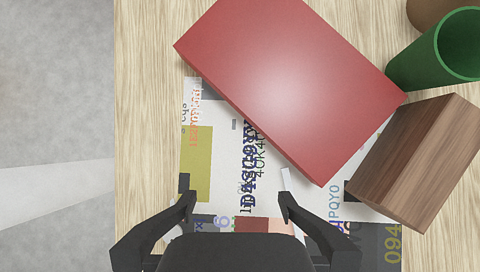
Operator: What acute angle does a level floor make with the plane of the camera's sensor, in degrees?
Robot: 3
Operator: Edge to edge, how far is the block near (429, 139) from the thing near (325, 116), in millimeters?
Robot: 16
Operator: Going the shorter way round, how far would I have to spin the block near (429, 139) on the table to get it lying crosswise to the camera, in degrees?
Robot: 55
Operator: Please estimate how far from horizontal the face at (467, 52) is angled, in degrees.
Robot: 82
